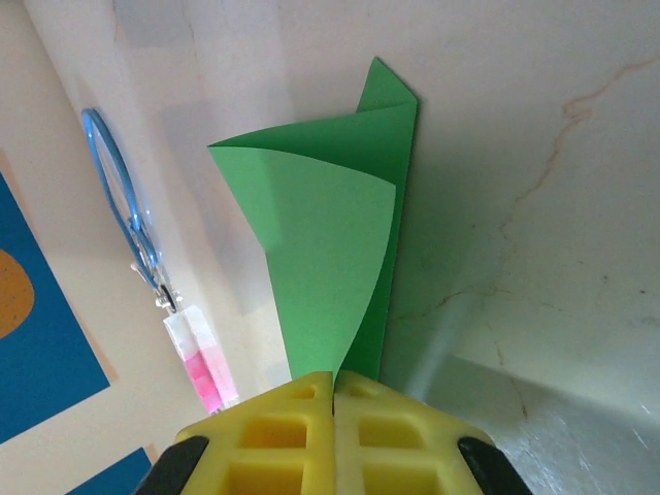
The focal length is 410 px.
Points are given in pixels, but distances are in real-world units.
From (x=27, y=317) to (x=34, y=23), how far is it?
448 millimetres

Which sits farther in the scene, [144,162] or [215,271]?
[144,162]

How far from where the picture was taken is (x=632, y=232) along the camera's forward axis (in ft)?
0.22

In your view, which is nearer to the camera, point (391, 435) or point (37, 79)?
point (391, 435)

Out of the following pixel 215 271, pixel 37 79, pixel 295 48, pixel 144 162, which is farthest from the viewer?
pixel 37 79

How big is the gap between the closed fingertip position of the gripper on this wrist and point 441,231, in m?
0.05

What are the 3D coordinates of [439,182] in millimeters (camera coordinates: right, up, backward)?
(27, 16, -97)

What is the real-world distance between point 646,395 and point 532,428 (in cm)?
3.4

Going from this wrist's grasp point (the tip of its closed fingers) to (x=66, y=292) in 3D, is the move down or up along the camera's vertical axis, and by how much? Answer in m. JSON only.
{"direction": "down", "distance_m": 0.037}

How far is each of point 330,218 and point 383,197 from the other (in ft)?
0.06

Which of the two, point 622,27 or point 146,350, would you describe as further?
point 146,350

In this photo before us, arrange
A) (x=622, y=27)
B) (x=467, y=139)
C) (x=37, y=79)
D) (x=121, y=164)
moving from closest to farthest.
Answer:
(x=622, y=27) → (x=467, y=139) → (x=121, y=164) → (x=37, y=79)

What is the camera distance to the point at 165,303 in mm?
593

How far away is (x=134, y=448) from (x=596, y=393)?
779 millimetres

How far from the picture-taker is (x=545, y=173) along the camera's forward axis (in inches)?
2.97

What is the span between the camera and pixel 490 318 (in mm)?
101

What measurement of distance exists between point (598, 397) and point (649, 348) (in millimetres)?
18

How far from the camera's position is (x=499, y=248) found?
0.09 m

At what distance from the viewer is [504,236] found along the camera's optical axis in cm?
8.8

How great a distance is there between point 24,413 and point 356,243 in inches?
28.45

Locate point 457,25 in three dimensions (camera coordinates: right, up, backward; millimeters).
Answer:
(25, 43, -78)

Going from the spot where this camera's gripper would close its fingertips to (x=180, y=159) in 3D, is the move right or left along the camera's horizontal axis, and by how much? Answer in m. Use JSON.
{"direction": "left", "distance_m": 0.098}

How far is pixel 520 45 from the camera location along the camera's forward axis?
0.229 ft

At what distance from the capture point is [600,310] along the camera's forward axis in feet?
0.25

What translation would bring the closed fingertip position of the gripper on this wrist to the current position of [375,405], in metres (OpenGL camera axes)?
(0.007, 0.005, 0.020)

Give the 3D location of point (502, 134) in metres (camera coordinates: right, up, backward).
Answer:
(0.034, 0.022, -0.079)

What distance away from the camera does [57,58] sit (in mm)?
562
